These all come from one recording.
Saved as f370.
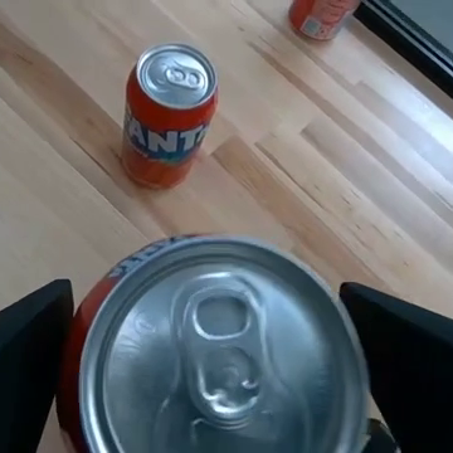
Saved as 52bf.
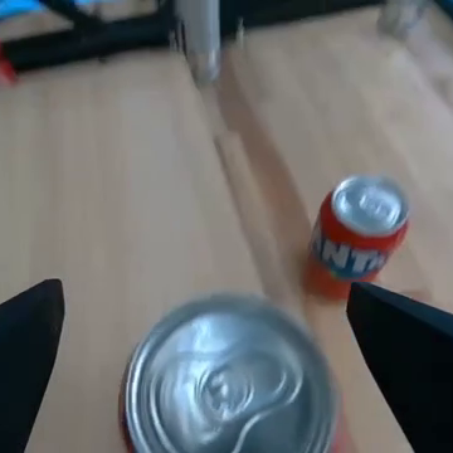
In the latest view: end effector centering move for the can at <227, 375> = Right: 0.003 metres; down: 0.019 metres
